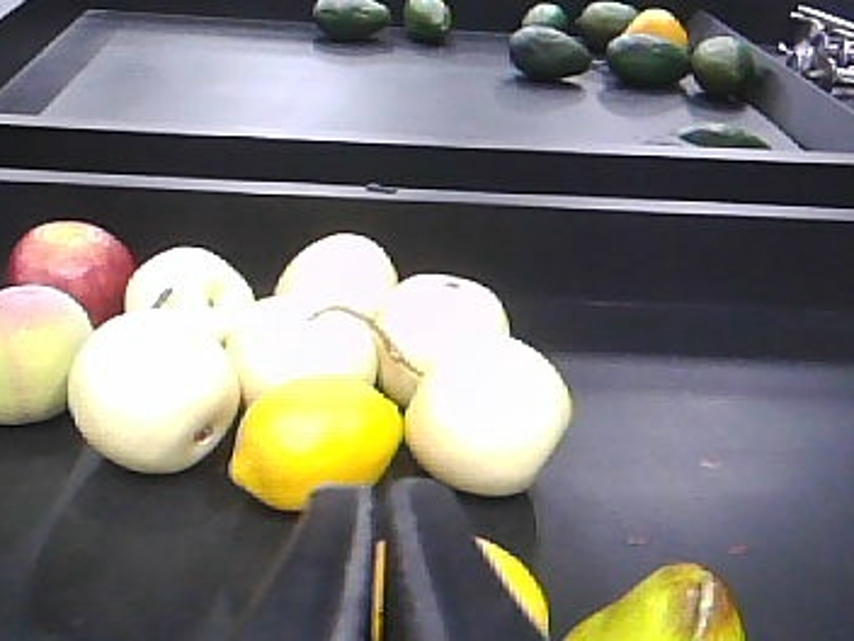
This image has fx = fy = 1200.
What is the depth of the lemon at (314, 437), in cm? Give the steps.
Actual size: about 8.8 cm
Endpoints: (229, 468), (396, 408)
Apparent size = sqrt((396 - 229)^2 + (468 - 408)^2) = 177 px
Depth = focal length * actual size / apparent size = 1200 * 8.8 / 177 = 59.7 cm
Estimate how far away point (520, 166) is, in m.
0.917
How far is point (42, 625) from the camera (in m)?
0.517
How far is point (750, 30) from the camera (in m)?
1.569
